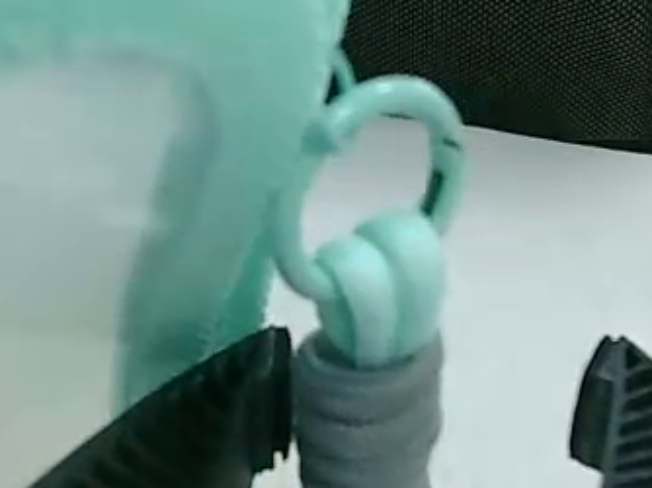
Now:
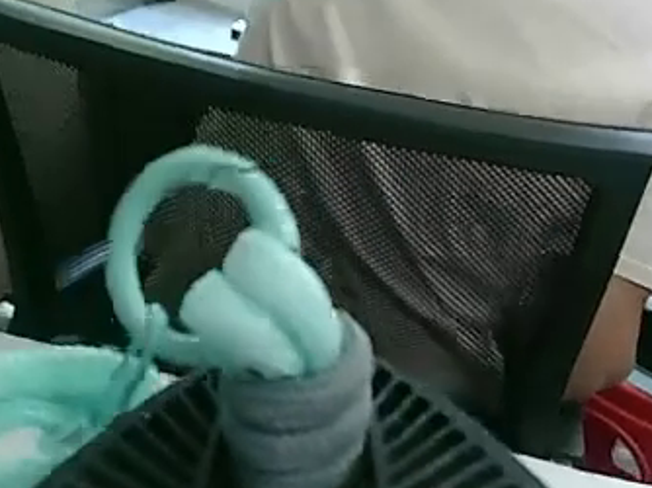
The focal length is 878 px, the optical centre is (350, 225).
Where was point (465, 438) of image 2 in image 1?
on the gripper
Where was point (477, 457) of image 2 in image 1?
on the gripper
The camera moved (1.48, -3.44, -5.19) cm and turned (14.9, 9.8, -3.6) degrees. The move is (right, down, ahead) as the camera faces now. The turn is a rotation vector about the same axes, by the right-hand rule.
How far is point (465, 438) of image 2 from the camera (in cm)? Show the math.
Same point in image 1: it moves with the camera, so can't triangulate
Depth by eye ≈ 11.0 cm
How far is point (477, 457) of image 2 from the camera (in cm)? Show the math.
Same point in image 1: it moves with the camera, so can't triangulate
Depth by eye ≈ 10.6 cm
